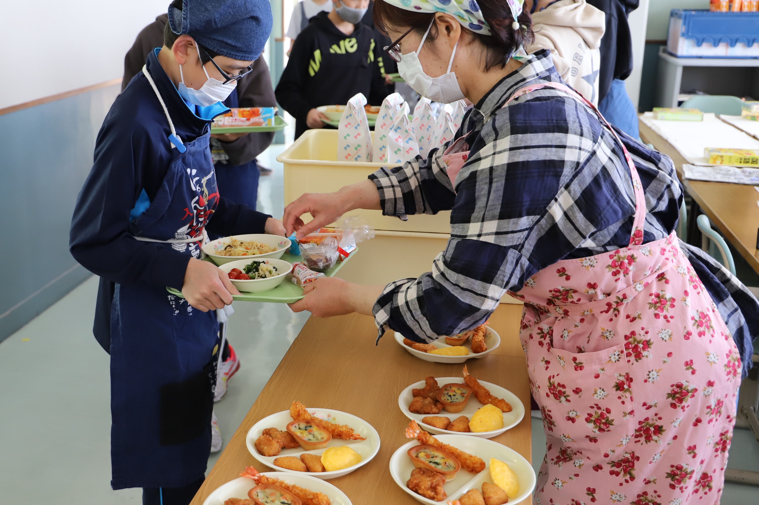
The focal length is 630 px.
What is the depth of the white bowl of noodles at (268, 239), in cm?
159.9
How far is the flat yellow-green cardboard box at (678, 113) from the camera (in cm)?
434.4
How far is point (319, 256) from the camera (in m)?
1.49
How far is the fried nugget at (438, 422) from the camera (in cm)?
120.2
